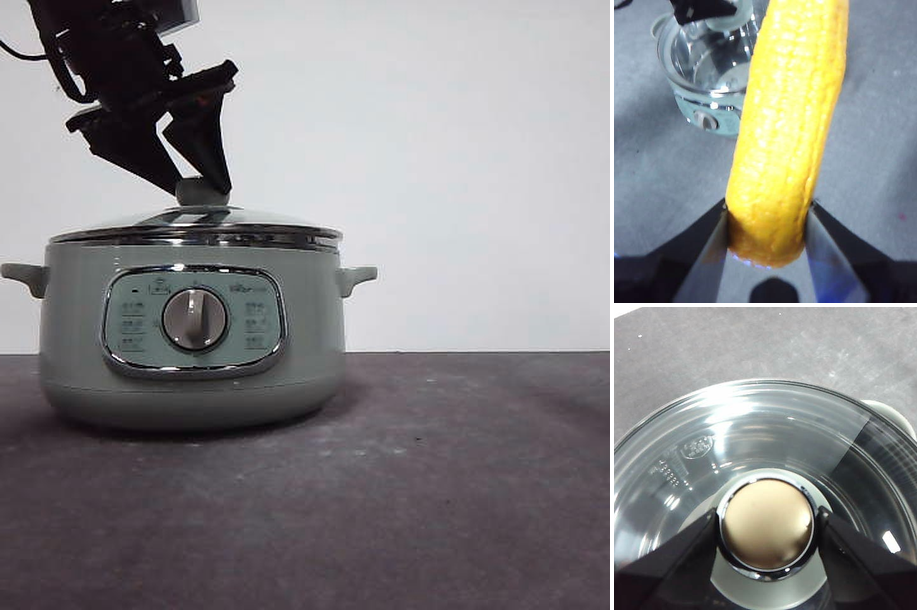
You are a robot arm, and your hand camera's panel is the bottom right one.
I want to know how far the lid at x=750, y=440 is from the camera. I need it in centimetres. approximately 22.1 centimetres
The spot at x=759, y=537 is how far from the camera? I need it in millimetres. approximately 112 millimetres
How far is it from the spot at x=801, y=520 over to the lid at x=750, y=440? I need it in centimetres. approximately 11.6 centimetres
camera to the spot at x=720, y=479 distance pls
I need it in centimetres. approximately 21.6 centimetres
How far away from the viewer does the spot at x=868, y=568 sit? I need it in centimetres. approximately 8.3 centimetres
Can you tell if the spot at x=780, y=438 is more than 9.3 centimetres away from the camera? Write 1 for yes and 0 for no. 1
